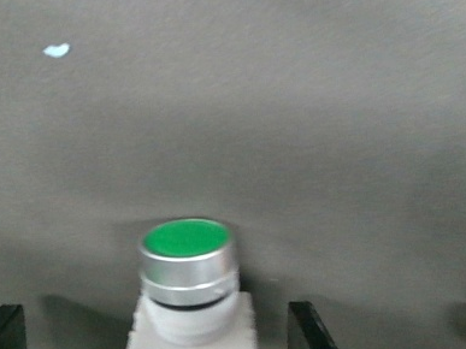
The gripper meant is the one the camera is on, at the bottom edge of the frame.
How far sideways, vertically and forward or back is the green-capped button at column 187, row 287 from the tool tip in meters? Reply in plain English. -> The displacement from the fingertips to the green-capped button at column 187, row 287 in the end-effector frame is 0.01 m to the right, 0.03 m up and 0.04 m back.
